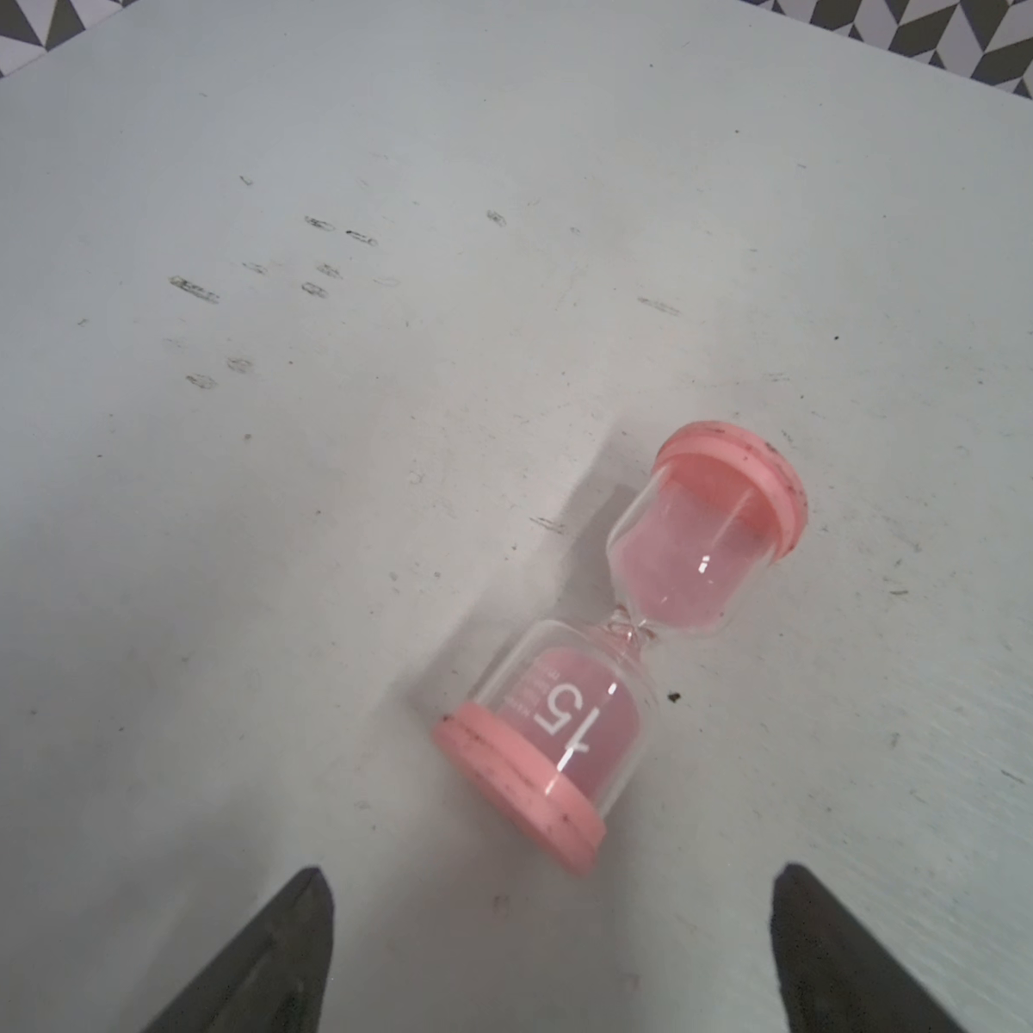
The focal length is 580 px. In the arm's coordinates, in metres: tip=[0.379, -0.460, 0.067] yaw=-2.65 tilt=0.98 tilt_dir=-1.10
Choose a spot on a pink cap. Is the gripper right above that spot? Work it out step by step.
Pink cap: pixel (515, 776)
Going straight down, the gripper lands at: (512, 875)
Offset right in the picture ~ 0.000 m
Offset up in the picture ~ 0.016 m
Picture right, in the arm's axes = (cos(yaw), sin(yaw)) = (cos(-2.65), sin(-2.65)) = (-0.882, -0.472)
Picture up, in the arm's axes = (-sin(yaw), cos(yaw)) = (0.472, -0.882)
Move = offset right * picture right + offset up * picture up = 0.000 * (-0.882, -0.472) + 0.016 * (0.472, -0.882) = (0.008, -0.014) m
Goal = tip + move = (0.379, -0.460) + (0.008, -0.014) = (0.387, -0.474) m
Length of the move = sqrt(0.008**2 + (-0.014)**2) = 0.016 m
Lined up (within 0.02 m)? 0.016 < 0.02, so yes
